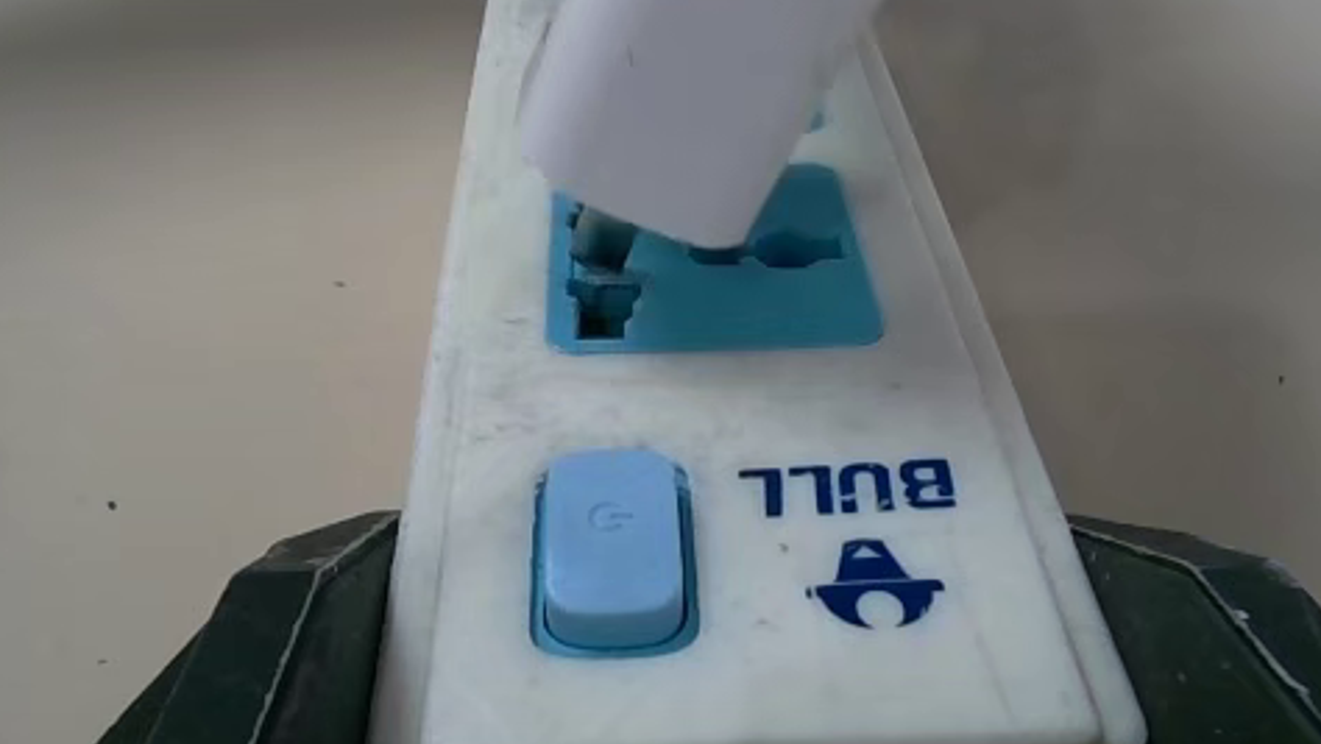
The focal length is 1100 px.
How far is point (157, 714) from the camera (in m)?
0.066
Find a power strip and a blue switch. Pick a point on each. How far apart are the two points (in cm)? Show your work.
Power strip: at (745, 653), depth ≈ 7.9 cm
Blue switch: at (614, 516), depth ≈ 8.4 cm
Offset across the image ≈ 1.3 cm
Depth offset = 8.4 − 7.9 = 0.5 cm
Distance = √(offset across the image² + depth offset²) = √(1.3² + 0.5²) = 1.4 cm
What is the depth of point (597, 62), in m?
0.082
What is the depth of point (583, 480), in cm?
8.7
